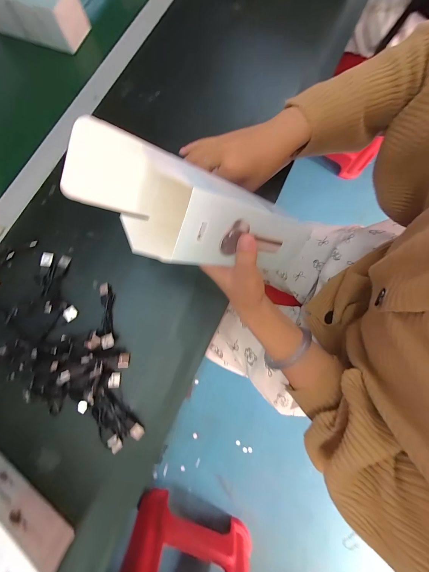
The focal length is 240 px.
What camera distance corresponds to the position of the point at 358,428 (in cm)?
24.3

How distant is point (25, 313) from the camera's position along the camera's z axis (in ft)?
0.951

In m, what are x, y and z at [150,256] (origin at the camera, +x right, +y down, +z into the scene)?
(-0.049, -0.025, 0.178)

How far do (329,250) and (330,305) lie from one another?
11.9 centimetres

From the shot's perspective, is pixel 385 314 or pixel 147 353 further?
pixel 147 353

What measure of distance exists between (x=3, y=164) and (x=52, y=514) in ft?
2.137

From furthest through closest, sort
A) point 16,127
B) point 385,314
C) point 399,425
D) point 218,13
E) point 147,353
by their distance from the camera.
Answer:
point 16,127 → point 218,13 → point 147,353 → point 385,314 → point 399,425

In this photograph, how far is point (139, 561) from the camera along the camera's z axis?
724mm

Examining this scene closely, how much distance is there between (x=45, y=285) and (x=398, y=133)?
0.462 m

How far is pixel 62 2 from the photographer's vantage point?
29.1 cm

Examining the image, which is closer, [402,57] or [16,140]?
[402,57]

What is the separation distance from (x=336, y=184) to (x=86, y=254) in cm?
129.6

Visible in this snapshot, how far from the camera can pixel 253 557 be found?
0.953 m

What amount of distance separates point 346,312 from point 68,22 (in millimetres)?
613

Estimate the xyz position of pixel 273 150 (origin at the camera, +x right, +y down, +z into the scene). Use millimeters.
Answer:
(65, -156, 259)

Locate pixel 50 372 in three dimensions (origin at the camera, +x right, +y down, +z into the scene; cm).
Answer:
(-18.0, 9.0, 26.9)

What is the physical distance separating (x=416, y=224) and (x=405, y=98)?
0.148 metres

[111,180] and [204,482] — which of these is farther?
[204,482]

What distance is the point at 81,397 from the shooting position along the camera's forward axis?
28.3cm

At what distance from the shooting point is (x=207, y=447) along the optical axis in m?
1.000

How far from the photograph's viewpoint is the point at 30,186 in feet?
1.014

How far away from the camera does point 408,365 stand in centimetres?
23.0

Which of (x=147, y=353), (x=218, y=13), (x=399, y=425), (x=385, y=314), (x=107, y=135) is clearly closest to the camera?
(x=107, y=135)
